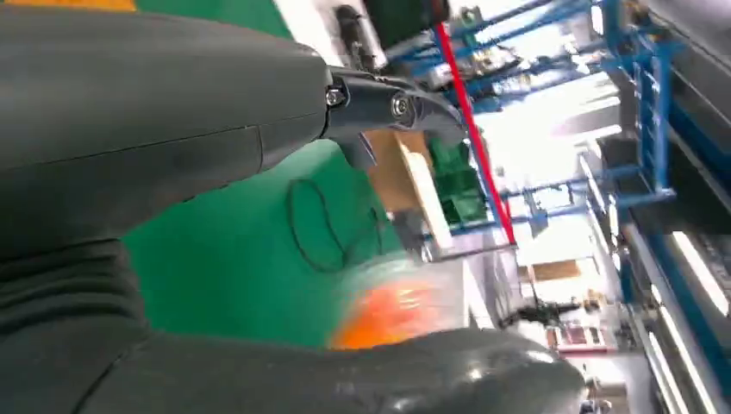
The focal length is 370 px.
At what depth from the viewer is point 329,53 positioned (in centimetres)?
81.0

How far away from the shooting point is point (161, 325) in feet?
1.257

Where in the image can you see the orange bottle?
[388,311]
